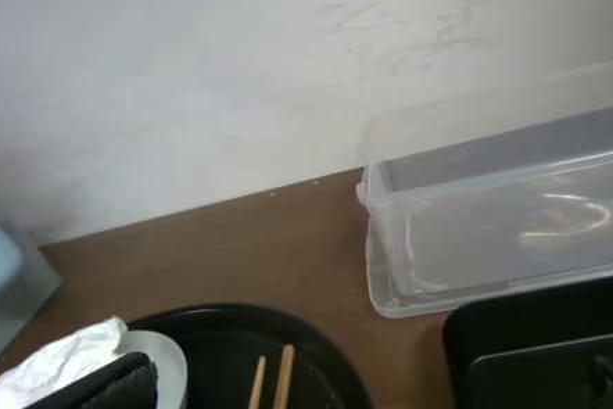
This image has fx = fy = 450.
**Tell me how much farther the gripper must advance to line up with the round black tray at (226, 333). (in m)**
0.231

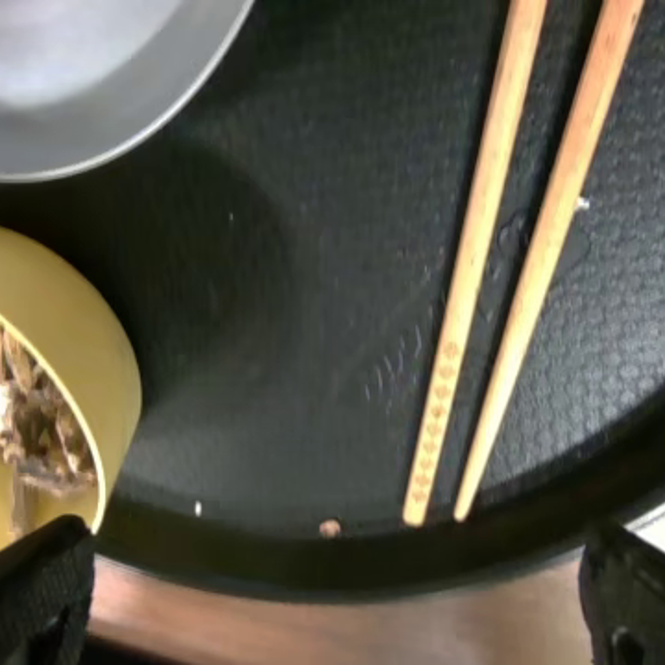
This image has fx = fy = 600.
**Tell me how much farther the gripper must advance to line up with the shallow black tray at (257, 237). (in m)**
0.099

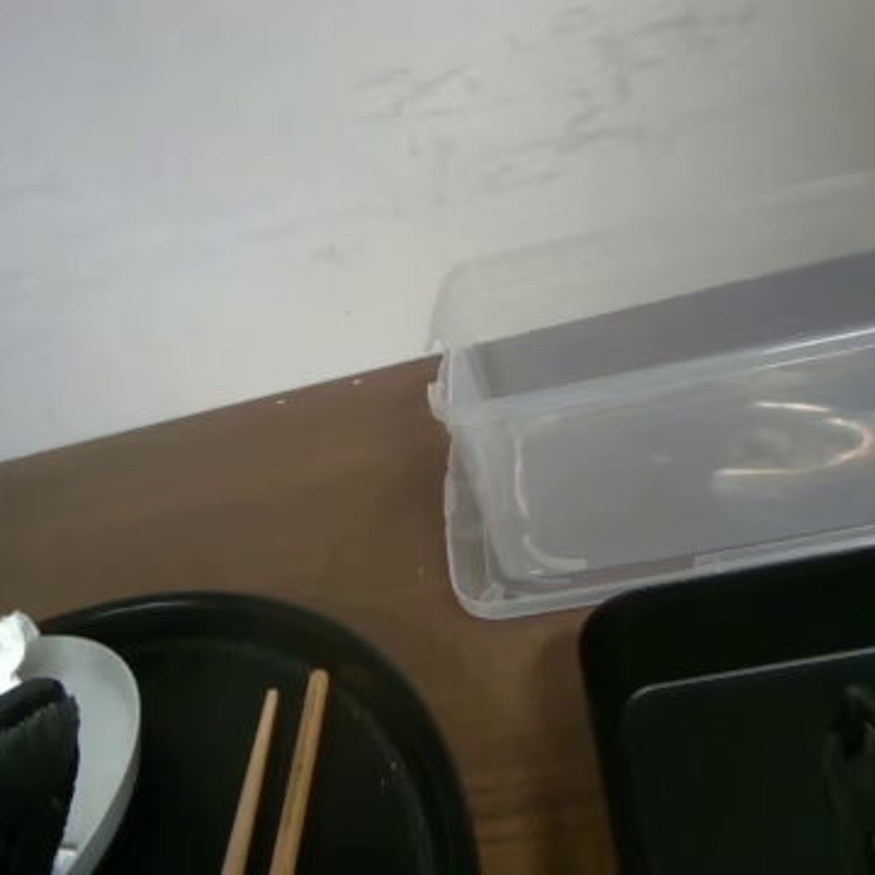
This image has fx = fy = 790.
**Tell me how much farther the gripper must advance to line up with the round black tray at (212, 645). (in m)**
0.231

